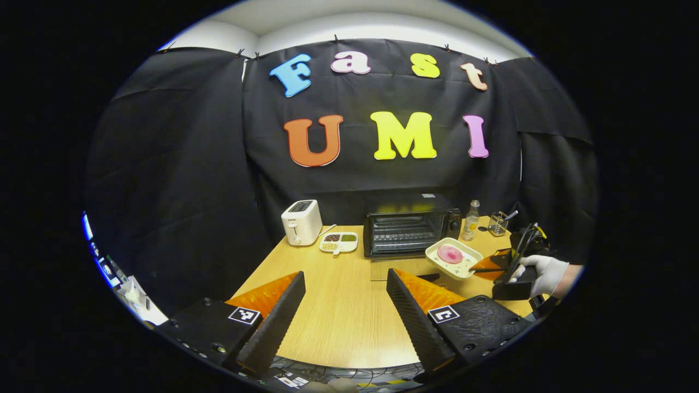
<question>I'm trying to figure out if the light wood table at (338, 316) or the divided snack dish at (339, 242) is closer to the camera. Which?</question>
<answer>the light wood table</answer>
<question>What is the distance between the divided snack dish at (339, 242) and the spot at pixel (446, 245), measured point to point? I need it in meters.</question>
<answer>0.401m</answer>
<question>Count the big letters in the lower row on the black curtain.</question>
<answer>Three letters</answer>
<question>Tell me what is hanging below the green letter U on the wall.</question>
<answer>The letter U on the wall is orange-red, not green, and only the plain black curtain hangs directly below it.</answer>
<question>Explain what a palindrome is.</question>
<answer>A palindrome is a word or phrase that reads the same forwards and backwards, such as "level".</answer>
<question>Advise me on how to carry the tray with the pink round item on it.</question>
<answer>Grip it firmly by the rim and keep it level so the pink item doesn't slide off.</answer>
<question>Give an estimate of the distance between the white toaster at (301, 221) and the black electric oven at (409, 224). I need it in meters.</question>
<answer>0.426m</answer>
